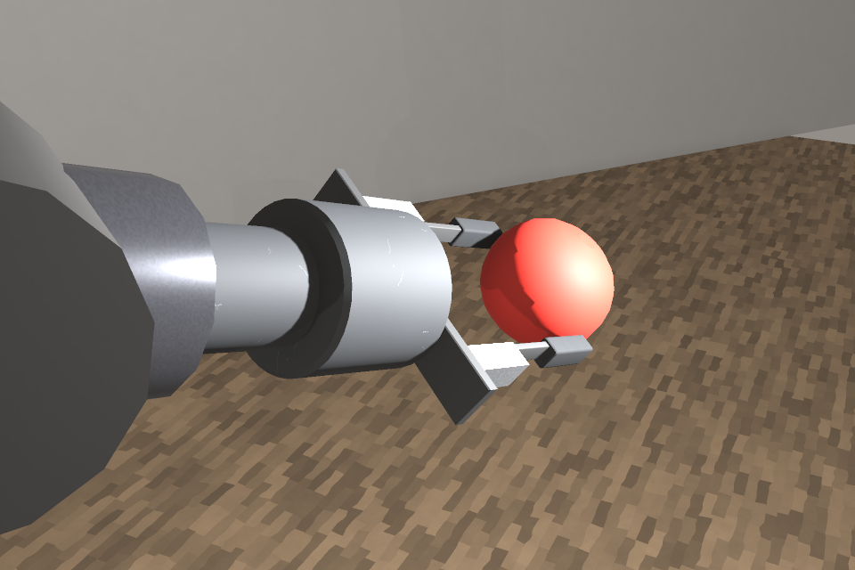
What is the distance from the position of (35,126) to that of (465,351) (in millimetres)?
2437

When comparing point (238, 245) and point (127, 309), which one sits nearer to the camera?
point (127, 309)

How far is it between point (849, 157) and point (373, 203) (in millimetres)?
3769

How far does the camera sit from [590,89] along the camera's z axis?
3341 mm

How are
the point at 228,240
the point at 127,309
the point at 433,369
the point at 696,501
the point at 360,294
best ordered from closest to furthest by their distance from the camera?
1. the point at 127,309
2. the point at 228,240
3. the point at 360,294
4. the point at 433,369
5. the point at 696,501

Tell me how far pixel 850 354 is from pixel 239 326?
226.7 cm

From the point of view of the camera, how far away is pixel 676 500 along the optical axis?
1.739 m

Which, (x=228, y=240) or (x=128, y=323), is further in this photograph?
(x=228, y=240)

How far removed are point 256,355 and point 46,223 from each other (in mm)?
158

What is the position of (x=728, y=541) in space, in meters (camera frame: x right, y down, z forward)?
(0.559, 0.475, 1.637)

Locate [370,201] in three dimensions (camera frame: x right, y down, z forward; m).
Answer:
(-0.027, -0.040, 0.420)

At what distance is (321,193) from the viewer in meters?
0.418

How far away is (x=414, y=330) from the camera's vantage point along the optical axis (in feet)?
1.161

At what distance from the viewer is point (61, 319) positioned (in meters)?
0.207

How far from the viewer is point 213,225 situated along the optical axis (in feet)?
0.995

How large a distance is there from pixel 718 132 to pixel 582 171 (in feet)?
2.325

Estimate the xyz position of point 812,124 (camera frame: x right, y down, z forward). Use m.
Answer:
(1.750, -0.730, 4.009)

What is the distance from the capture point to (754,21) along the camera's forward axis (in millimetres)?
3593

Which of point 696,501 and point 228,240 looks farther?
point 696,501

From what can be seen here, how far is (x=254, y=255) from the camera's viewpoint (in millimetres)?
303

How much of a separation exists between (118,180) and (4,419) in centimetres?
8.3

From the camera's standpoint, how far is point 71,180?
0.810 ft

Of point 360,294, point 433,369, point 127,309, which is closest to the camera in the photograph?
point 127,309
